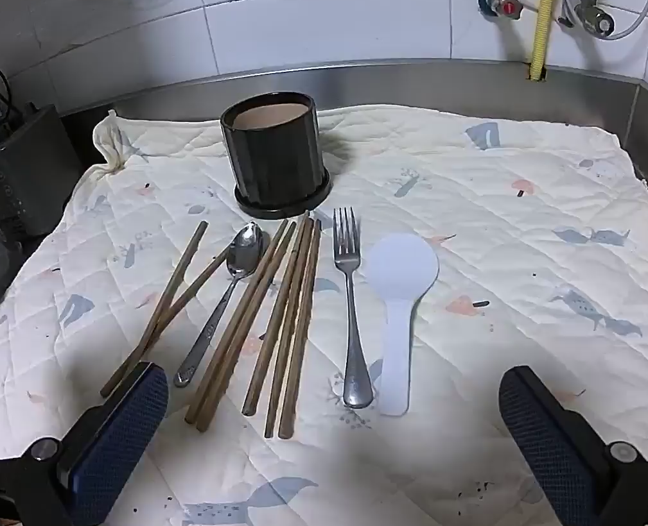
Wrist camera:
- depth gap the point at x=634, y=91 vs the point at x=27, y=404: 5.1 inches
- range to the point at x=556, y=298: 12.1 inches
- true distance the point at x=634, y=91 to the point at x=125, y=342: 29.2 inches
- the point at x=125, y=342 distance from lens: 13.1 inches
- proximity winner the point at x=455, y=27 vs the point at x=555, y=304: the point at x=555, y=304
- the point at x=52, y=421 observed depth: 10.7 inches
